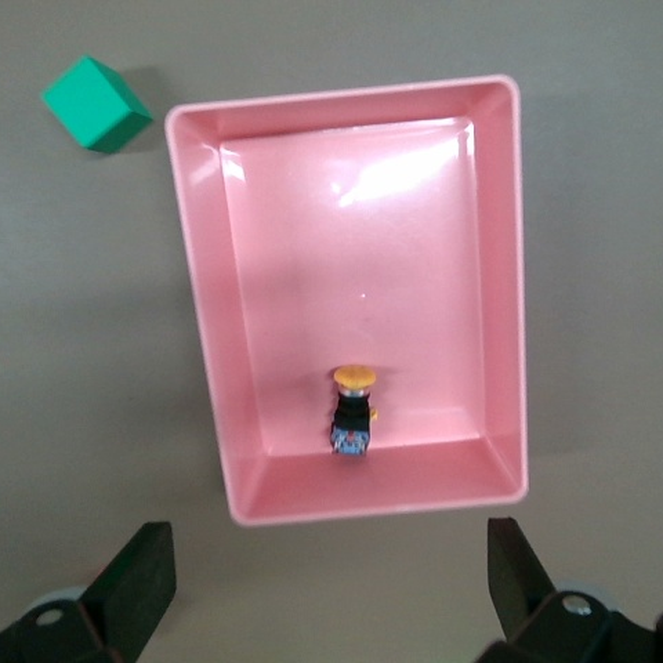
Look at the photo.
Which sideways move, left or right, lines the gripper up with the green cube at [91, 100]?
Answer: left
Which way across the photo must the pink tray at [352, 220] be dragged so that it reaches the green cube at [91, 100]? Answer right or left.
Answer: left
